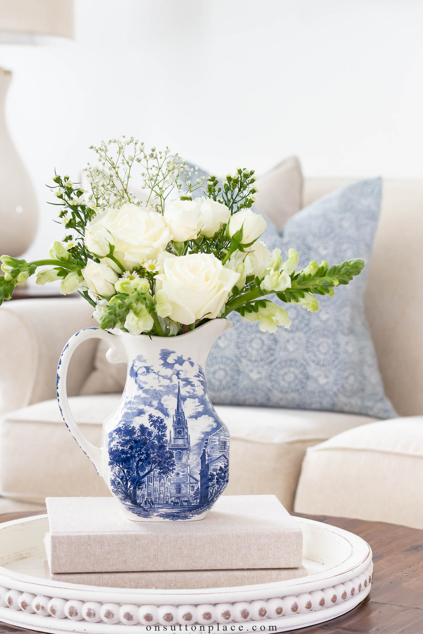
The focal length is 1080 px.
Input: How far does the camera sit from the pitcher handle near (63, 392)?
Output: 114.3 centimetres
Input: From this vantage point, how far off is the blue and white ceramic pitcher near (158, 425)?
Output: 108.2 centimetres
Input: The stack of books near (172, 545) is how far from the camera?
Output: 105.7 centimetres
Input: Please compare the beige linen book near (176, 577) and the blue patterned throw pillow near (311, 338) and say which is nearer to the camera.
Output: the beige linen book
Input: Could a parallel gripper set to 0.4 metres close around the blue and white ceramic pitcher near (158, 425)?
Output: yes
